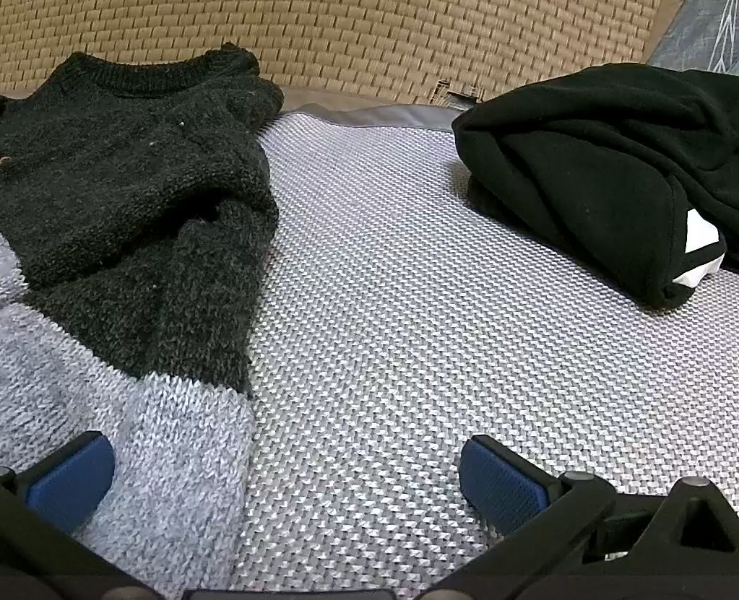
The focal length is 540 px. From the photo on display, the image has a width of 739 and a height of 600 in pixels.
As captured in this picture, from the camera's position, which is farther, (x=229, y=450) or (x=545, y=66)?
(x=545, y=66)

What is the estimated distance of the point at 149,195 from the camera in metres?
0.202

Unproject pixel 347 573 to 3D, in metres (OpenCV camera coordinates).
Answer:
(-0.004, 0.066, 0.118)

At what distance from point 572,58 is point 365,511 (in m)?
0.442

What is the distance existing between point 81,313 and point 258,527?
3.84 inches

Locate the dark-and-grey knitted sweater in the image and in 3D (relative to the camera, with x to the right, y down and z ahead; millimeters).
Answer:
[114, 212], at (-101, -36, 196)

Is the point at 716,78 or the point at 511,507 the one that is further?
the point at 716,78

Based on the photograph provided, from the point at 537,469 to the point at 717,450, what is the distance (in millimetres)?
113

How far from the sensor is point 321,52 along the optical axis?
0.442m

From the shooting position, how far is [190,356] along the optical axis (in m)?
0.149

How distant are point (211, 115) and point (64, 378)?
19.7 centimetres

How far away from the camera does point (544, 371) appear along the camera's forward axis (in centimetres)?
18.9

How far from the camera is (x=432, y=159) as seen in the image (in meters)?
0.363

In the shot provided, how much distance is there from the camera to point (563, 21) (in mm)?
417

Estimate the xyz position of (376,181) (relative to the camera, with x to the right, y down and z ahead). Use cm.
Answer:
(0.5, -7.2, 32.1)

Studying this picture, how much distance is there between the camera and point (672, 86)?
0.271 meters

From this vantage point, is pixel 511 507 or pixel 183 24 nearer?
pixel 511 507

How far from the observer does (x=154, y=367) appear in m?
0.144
